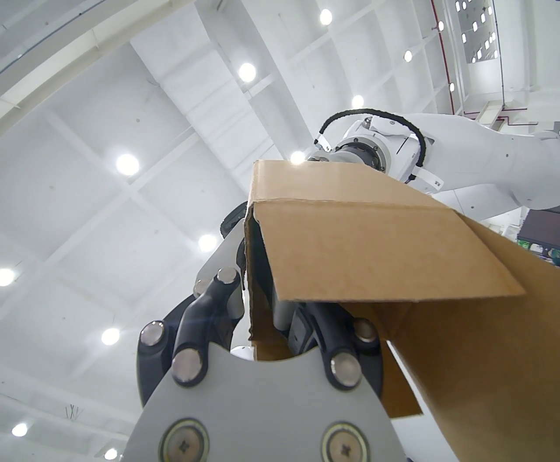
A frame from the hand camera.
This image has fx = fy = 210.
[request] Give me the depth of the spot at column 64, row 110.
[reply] 274.4 cm.
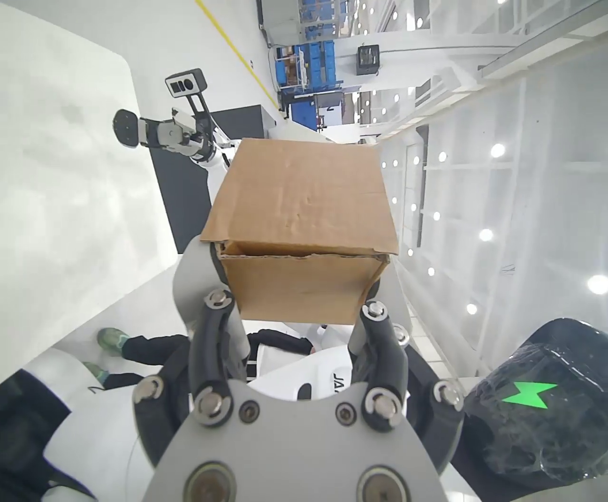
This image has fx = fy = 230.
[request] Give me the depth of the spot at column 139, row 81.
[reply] 141.8 cm.
